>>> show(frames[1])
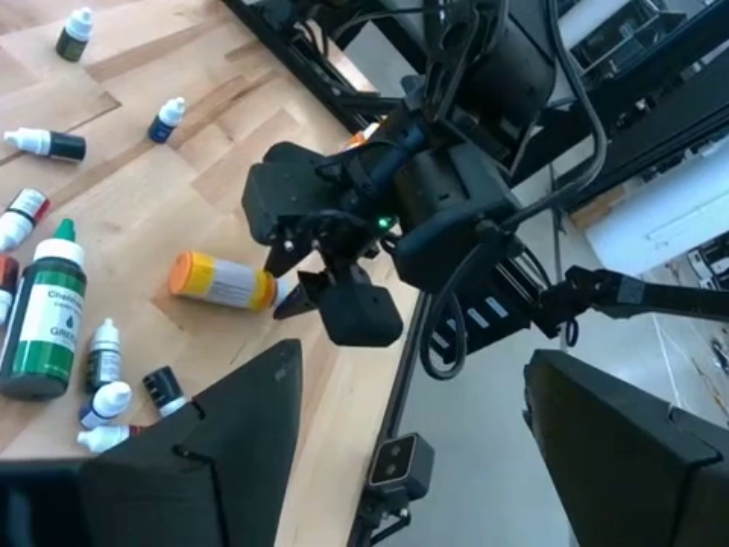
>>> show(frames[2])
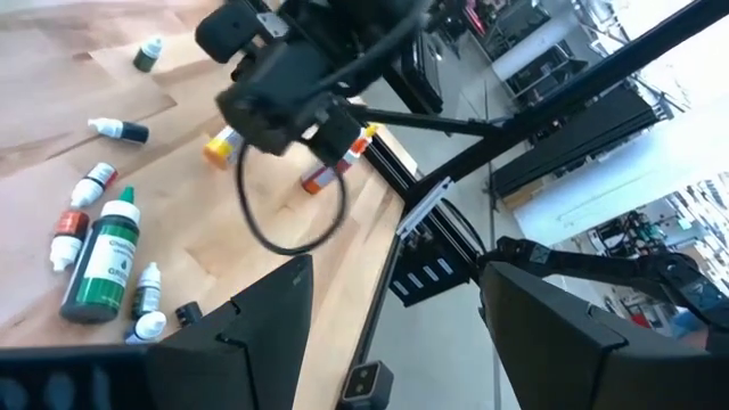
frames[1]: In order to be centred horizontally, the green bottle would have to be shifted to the right.
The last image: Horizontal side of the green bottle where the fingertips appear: right
